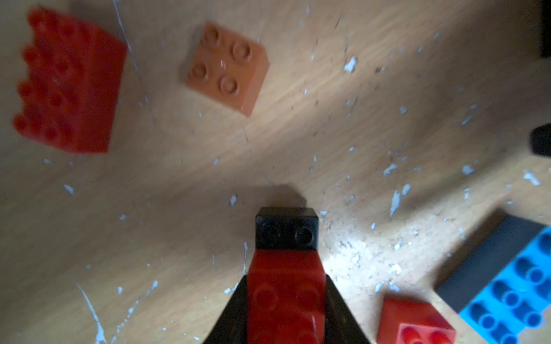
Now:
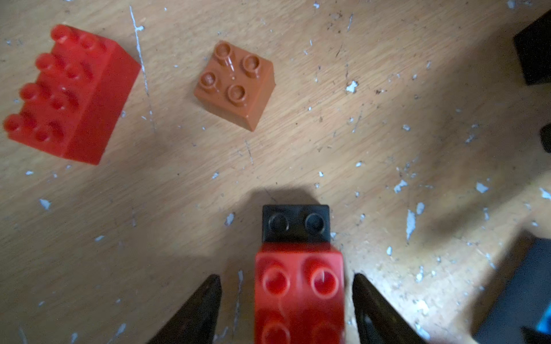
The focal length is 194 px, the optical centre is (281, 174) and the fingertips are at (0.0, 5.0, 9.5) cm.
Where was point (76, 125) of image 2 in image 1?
[80, 122]
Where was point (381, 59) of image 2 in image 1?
[384, 30]
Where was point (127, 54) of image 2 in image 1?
[111, 37]
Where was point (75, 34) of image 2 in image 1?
[54, 21]
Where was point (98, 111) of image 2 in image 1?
[95, 104]
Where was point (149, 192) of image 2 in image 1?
[158, 177]
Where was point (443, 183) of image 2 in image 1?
[431, 166]
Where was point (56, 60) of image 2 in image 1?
[42, 52]
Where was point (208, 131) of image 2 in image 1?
[205, 117]
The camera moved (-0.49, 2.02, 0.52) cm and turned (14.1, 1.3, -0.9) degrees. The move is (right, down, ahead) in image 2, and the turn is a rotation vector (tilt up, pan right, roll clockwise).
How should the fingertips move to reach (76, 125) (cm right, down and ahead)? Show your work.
Same point in image 1: (80, 122)
Lens distortion: small
With the camera's turn undone = (80, 122) rotated by (-14.1, -1.3, 0.9) degrees = (79, 167)
Disparity in y = 167 - 125 = 42 px
Pixels from centre = 167 - 174 = -7 px
Depth = (focal length * move down - pixels from centre * move ahead) / disparity = (194 * 2.02 - (-7) * 0.52) / 42 = (391.88 - (-3.64)) / 42 = 395.52 / 42 = 9.4 cm
Right of the camera: about -10.0 cm
Down from the camera: about -2.2 cm
From the fingertips = (right, down, depth) - fingertips = (-10.0, -2.2, 9.4) - (0.0, 5.0, 9.5) = (-10.0, -7.2, -0.1) cm
Between the fingers? no
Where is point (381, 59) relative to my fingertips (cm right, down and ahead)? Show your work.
Same point in image 1: (384, 30)
Lens distortion: small
With the camera's turn undone = (384, 30) rotated by (-14.1, -1.3, 0.9) degrees = (367, 96)
Disparity in y = 96 - 59 = 37 px
Pixels from centre = 96 - 174 = -78 px
Depth = (focal length * move down - pixels from centre * move ahead) / disparity = (194 * 2.02 - (-78) * 0.52) / 37 = (391.88 - (-40.56)) / 37 = 432.44 / 37 = 11.7 cm
Right of the camera: about 6.0 cm
Down from the camera: about -6.5 cm
From the fingertips = (right, down, depth) - fingertips = (6.0, -6.5, 11.7) - (0.0, 5.0, 9.5) = (6.0, -11.5, 2.2) cm
Between the fingers? no
